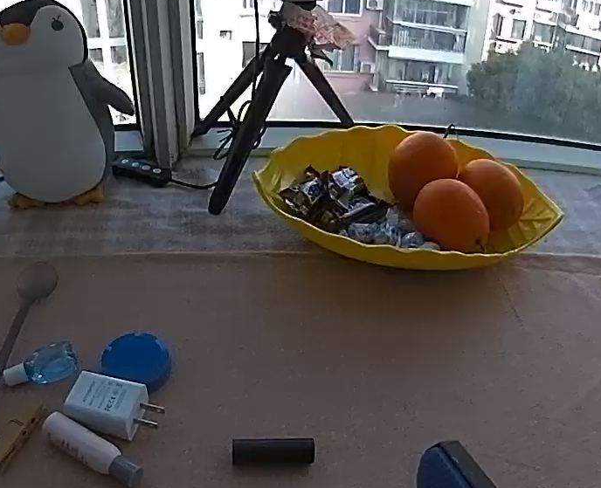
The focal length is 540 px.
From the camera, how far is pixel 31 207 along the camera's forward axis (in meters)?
0.517

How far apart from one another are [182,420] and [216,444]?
3.0 centimetres

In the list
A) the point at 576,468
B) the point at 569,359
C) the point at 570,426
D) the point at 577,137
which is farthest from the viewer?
the point at 577,137

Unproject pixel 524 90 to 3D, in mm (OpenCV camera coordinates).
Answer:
(299, -200, 646)

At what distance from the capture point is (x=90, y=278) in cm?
43.6

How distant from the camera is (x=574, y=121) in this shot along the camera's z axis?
0.680 metres

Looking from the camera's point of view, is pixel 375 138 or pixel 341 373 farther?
pixel 375 138

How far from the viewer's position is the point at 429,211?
47.5 cm

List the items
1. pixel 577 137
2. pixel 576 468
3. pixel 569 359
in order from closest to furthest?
pixel 576 468 → pixel 569 359 → pixel 577 137

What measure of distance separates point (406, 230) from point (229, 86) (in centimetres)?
26.1

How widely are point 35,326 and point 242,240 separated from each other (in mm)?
203

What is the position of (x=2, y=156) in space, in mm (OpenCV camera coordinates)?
(-296, -94, 482)

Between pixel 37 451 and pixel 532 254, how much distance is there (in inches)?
18.89

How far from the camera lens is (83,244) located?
475 millimetres

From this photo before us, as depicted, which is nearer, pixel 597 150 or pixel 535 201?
pixel 535 201

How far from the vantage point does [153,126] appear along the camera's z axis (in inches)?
22.34

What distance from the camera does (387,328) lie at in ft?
1.388

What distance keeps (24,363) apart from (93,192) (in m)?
0.231

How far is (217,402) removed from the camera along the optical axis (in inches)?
13.90

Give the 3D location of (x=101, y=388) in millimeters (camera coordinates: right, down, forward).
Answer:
(-128, 94, 325)

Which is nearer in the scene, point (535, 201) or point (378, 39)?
point (535, 201)

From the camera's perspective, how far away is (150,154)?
591mm

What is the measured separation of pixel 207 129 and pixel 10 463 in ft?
1.355
